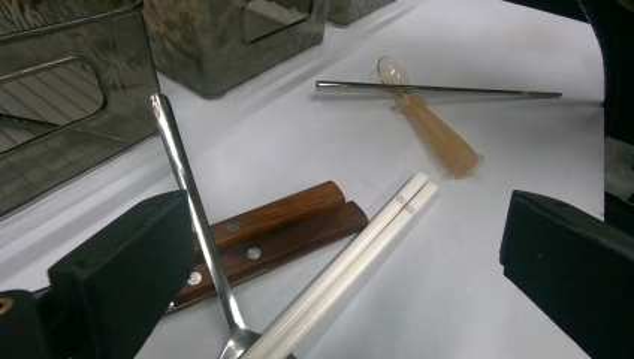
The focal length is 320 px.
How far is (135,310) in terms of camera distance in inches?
2.45

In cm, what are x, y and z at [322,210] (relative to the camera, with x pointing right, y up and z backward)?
(0.3, -1.6, -16.8)

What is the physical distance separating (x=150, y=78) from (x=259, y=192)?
0.288 feet

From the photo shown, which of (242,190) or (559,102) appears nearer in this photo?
(242,190)

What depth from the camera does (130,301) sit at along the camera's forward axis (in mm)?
61

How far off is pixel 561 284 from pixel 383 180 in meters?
0.135

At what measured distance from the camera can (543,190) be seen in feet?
0.683

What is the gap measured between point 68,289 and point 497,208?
204 millimetres

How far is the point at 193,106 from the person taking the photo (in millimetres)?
228

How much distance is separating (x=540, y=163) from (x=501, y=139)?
0.031 metres

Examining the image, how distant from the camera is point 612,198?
22.8cm

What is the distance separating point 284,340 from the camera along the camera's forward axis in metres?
0.123

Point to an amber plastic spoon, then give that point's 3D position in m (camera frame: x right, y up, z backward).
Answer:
(437, 138), at (0.082, 0.028, -0.218)

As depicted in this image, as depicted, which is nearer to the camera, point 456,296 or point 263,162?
point 456,296

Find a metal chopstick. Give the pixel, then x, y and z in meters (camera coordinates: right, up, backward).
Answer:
(440, 90), at (0.107, 0.076, -0.276)

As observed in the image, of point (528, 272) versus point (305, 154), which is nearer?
point (528, 272)

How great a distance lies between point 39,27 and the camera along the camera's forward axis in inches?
5.06

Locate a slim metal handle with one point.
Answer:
(190, 202)

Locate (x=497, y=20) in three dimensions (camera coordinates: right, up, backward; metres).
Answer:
(0.245, 0.215, -0.434)

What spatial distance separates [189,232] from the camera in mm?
83
